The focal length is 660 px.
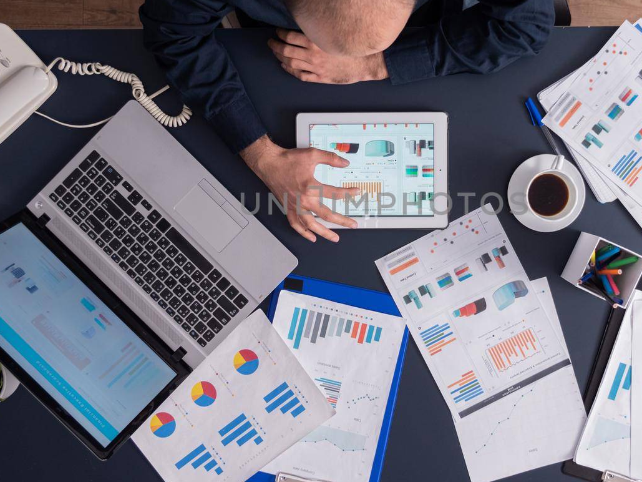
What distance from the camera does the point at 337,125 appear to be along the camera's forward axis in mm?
1186

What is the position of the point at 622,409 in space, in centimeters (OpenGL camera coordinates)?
(55, -31, -117)

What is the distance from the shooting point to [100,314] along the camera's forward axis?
116 centimetres

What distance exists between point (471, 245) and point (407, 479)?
0.45 metres

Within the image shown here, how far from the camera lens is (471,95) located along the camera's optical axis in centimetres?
117

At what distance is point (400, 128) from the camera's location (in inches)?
46.0

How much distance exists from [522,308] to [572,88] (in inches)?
16.2

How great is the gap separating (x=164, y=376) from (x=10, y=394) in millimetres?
323

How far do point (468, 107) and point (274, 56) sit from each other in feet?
1.20

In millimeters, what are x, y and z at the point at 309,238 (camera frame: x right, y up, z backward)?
(-19, 6, -1198)

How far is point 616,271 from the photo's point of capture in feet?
3.61

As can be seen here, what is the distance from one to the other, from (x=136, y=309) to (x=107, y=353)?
0.10 meters

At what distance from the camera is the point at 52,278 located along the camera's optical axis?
117cm

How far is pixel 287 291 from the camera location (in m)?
1.22

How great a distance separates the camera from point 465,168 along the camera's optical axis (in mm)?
1172

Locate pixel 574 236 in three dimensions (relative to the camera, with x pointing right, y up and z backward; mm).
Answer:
(463, 7, -1162)

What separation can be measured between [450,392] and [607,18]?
4.19 feet

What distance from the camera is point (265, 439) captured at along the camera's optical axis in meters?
1.23
